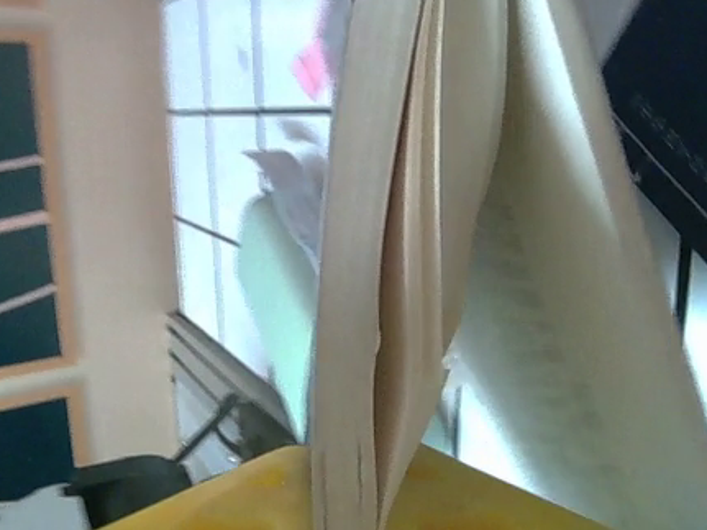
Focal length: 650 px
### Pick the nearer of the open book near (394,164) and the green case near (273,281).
The open book.

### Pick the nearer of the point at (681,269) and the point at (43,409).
The point at (681,269).

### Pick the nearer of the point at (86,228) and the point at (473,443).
The point at (473,443).

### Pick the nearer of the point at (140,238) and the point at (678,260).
The point at (678,260).

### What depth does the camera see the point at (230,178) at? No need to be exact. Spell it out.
Forty-nine centimetres.

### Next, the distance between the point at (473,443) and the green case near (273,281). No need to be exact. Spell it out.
Thirteen centimetres.

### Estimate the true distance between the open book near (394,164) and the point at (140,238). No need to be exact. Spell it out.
Sixty-four centimetres.

